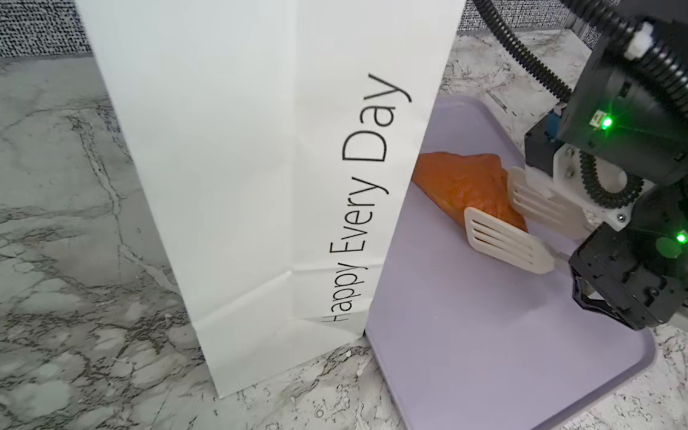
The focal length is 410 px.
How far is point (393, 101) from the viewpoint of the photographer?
16.5cm

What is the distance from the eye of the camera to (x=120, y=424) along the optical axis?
291mm

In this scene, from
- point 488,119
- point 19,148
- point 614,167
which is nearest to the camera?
point 614,167

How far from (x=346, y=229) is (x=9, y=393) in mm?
247

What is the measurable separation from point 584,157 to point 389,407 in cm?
22.1

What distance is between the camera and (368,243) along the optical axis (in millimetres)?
235

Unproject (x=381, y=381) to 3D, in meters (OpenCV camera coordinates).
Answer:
(0.031, 0.124, 0.313)

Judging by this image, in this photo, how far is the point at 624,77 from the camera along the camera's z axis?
0.16 metres

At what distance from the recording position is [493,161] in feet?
1.35

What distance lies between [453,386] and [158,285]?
0.807ft

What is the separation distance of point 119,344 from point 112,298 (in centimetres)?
3.7

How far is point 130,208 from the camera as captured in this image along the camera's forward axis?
0.39 m

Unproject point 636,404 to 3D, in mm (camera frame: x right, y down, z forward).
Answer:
(263, 160, 309)

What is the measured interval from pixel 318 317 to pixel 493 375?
157 mm

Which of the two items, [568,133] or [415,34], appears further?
[568,133]

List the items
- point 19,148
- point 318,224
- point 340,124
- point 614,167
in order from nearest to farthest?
point 340,124, point 318,224, point 614,167, point 19,148

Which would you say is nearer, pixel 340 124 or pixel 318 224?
pixel 340 124

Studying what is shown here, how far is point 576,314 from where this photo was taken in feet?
1.17

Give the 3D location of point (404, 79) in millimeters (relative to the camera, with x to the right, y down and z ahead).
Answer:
(24, -48, 158)

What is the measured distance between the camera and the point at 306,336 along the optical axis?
0.962 feet

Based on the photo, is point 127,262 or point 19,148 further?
point 19,148

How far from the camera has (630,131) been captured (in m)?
0.17

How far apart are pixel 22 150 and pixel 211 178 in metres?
0.34
